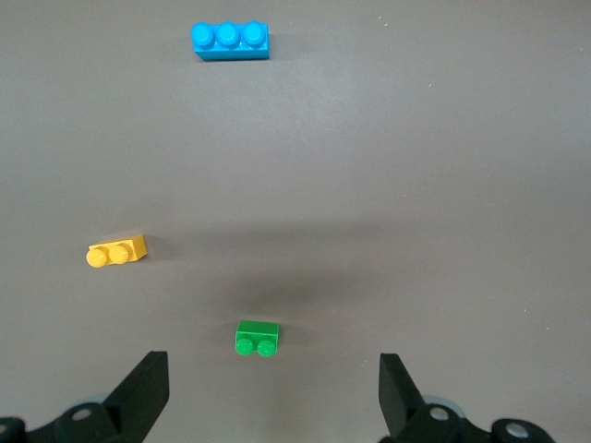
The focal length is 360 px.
In the real scene, the spot at pixel x=136, y=104 and the spot at pixel x=5, y=278 are separated by 337 millimetres, point to point.
The camera depth at the spot at pixel x=78, y=321 is 560 millimetres.
The spot at pixel x=19, y=393 is at a depth of 583 millimetres.
The z-distance from the camera to the spot at pixel x=136, y=104 is 495 millimetres.
